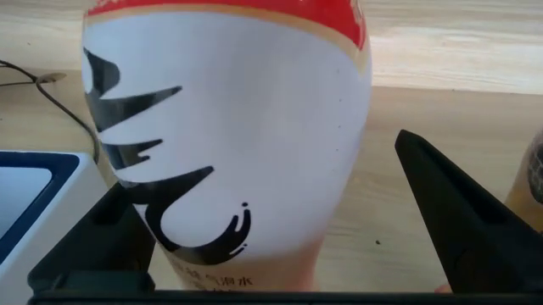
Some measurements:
Q: What distance is pixel <68, 58> from the camera at?
A: 48.1 cm
Q: Camera distance of pixel <490, 241>?
A: 7.0 cm
Q: For the log: distance between pixel <434, 163> and pixel <71, 196>?
A: 18.5 cm
Q: From where this photo was taken, how far away is pixel <434, 163>?
A: 10.0 cm
Q: Estimate depth: pixel <85, 121>.
A: 33.8 cm
